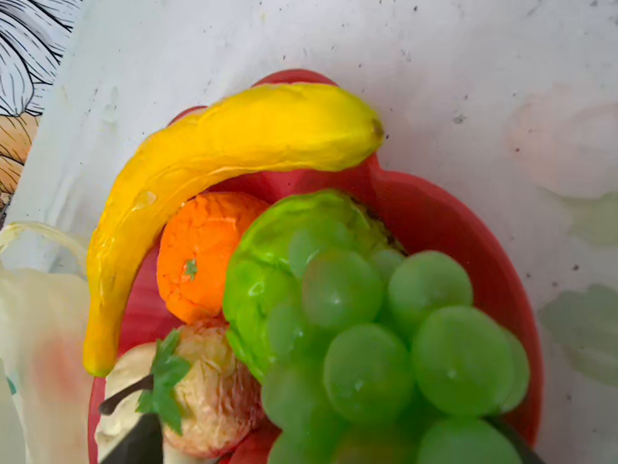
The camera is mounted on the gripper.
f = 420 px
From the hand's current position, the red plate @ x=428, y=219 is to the right.
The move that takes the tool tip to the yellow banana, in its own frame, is 0.01 m left, 0.05 m up and 0.06 m forward.
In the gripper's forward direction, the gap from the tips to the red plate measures 0.05 m.
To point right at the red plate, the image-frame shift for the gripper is up.
